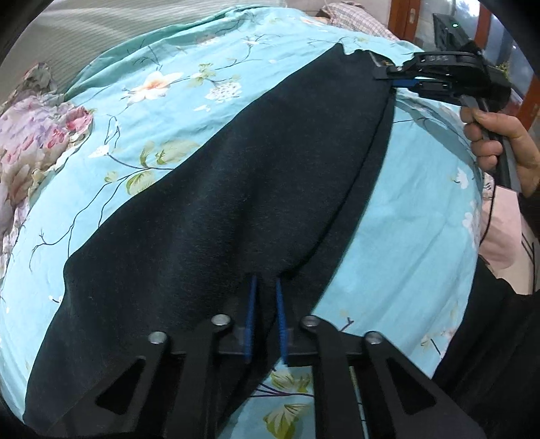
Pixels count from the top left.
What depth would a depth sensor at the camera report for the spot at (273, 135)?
About 148mm
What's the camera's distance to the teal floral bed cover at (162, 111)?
About 223mm
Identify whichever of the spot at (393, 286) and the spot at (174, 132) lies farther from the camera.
The spot at (174, 132)
